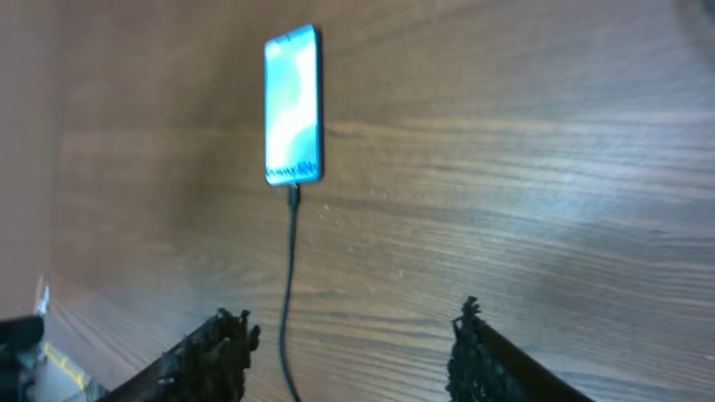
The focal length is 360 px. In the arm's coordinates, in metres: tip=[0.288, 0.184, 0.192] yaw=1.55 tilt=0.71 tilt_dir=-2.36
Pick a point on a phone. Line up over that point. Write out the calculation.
Phone: pixel (294, 124)
Where the gripper would land: (501, 255)
Gap right in the image ≈ -0.202 m
Gap up in the image ≈ 0.124 m
Image right, in the arm's axes = (cos(yaw), sin(yaw)) = (cos(1.55), sin(1.55)) = (0.021, 1.000)
Image up, in the arm's axes = (-sin(yaw), cos(yaw)) = (-1.000, 0.021)
Move = gap right × image right + gap up × image up = -0.202 × (0.021, 1.000) + 0.124 × (-1.000, 0.021) = (-0.128, -0.199) m
Target = tip + move = (0.288, 0.184) + (-0.128, -0.199) = (0.160, -0.015) m
Distance to move = √((-0.128)² + (-0.199)²) = 0.237 m
Lined up before moving (within 0.02 m)? 0.237 ≥ 0.02, so no
